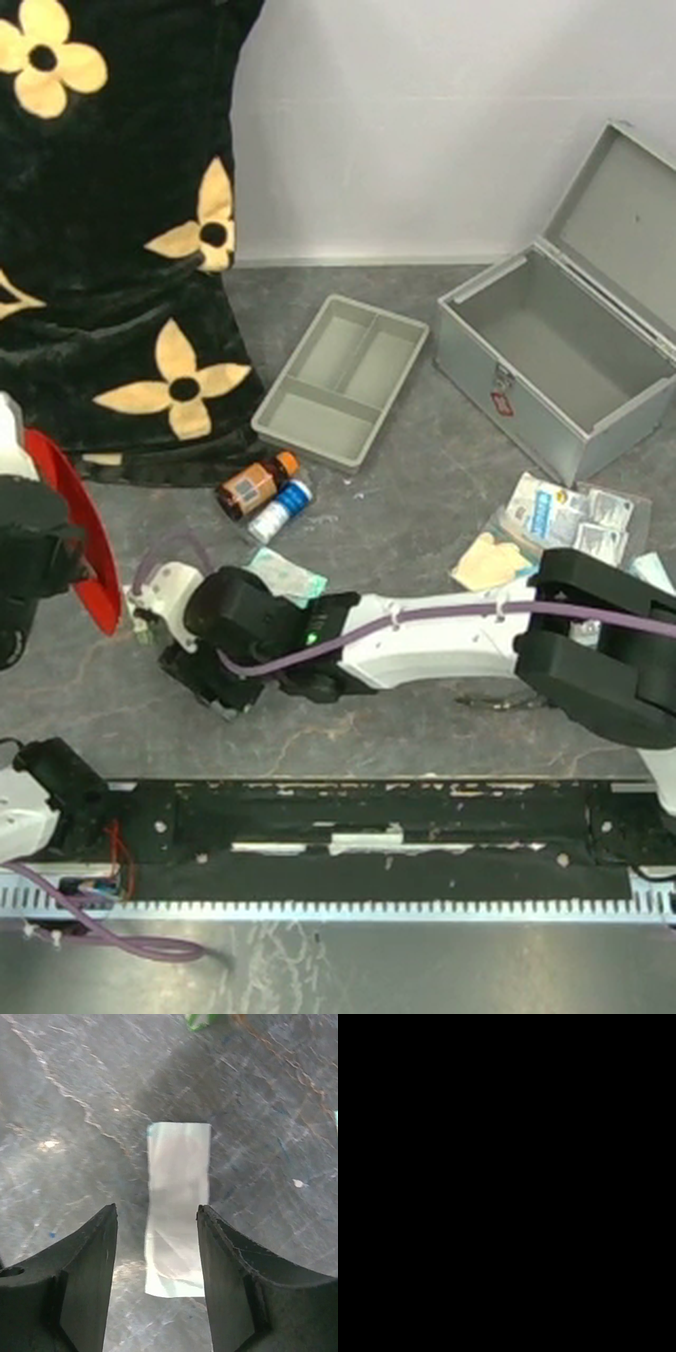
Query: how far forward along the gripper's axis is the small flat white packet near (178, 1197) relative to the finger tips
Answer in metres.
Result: 0.012
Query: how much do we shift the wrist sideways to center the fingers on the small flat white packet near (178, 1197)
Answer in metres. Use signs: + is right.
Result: 0.011
